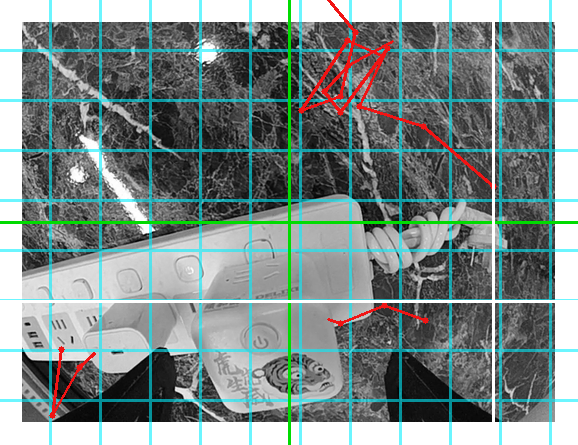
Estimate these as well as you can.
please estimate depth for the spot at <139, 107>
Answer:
roughly 16.4 centimeters
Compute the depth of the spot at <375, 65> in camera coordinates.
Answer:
roughly 16.5 centimeters
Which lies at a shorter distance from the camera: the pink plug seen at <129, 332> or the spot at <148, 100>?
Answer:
the pink plug seen at <129, 332>
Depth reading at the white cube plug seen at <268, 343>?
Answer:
roughly 10.2 centimeters
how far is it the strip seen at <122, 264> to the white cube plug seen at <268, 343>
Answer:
roughly 10.7 centimeters
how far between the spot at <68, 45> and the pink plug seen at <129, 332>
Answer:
roughly 21.3 centimeters
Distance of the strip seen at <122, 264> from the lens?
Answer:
roughly 15.5 centimeters
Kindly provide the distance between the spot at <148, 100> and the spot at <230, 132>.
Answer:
roughly 6.2 centimeters
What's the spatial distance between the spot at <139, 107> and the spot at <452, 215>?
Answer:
roughly 22.1 centimeters
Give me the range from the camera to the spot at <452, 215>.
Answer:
roughly 16.9 centimeters
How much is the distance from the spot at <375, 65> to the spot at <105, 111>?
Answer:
roughly 18.8 centimeters
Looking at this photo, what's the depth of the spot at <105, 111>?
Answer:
roughly 16.3 centimeters
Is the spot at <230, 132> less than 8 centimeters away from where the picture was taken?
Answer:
no
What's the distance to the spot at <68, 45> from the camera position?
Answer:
roughly 14.9 centimeters
